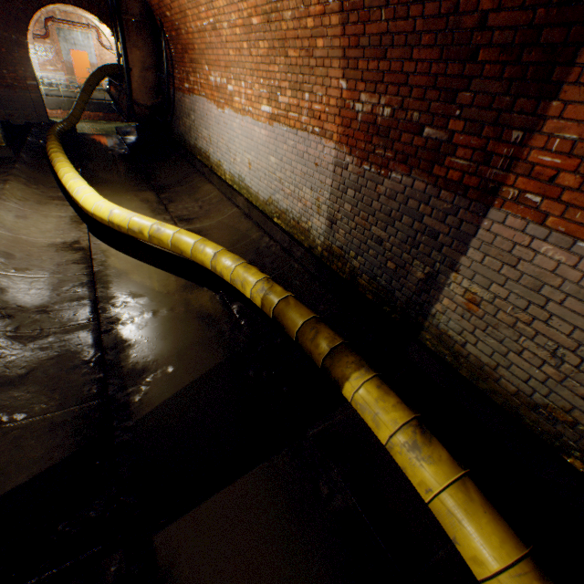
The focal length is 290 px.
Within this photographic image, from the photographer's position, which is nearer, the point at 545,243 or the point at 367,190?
the point at 545,243

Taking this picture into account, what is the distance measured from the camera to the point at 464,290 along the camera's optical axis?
2758 millimetres

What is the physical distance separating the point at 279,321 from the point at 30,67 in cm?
1387

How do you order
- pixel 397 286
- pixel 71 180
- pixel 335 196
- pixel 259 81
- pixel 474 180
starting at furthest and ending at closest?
pixel 71 180, pixel 259 81, pixel 335 196, pixel 397 286, pixel 474 180

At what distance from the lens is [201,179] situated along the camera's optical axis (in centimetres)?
822

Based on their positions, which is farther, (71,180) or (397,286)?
(71,180)

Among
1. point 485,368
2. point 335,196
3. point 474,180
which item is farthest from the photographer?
point 335,196

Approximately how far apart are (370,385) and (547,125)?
7.72 feet

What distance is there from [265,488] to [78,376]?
2248 millimetres

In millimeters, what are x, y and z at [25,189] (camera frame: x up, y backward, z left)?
(2248, -6395, 5845)

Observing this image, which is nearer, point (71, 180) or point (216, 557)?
point (216, 557)

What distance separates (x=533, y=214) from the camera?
7.13 ft

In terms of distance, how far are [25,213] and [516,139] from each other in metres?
7.59

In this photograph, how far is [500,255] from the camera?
2430 millimetres

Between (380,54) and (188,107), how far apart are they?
7.72 m

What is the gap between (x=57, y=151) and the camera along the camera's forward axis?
7.65 meters

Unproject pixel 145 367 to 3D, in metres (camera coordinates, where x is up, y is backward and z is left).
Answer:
(-0.89, -3.44, 1.73)

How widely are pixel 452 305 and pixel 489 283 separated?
1.40 feet

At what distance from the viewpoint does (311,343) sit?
3.21 m

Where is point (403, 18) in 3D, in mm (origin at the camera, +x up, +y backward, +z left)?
(2340, -2500, -957)

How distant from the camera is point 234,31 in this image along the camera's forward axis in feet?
16.4

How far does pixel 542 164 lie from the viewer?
2.05m

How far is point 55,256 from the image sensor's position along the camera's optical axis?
476 cm
